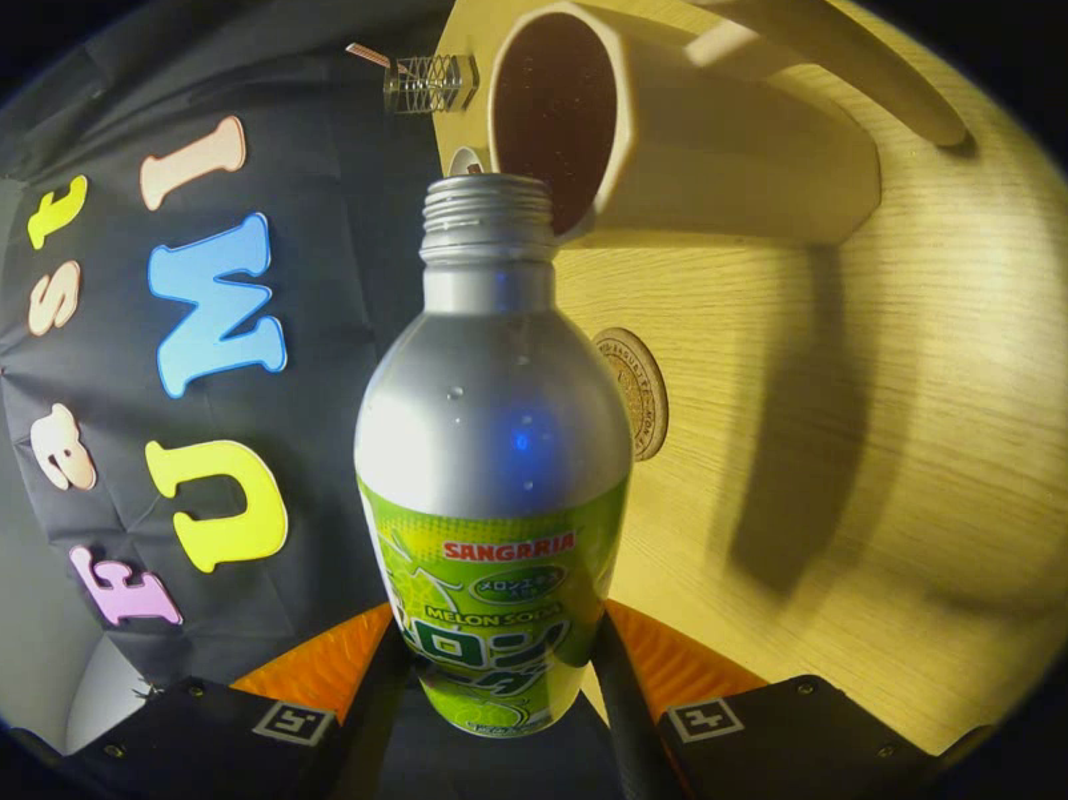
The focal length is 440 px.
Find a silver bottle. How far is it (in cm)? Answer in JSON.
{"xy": [493, 433], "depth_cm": 7.7}
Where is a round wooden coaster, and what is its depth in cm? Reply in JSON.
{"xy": [634, 369], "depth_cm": 28.3}
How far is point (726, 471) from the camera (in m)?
0.222
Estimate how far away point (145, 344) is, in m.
0.663
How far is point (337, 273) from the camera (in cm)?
70.9
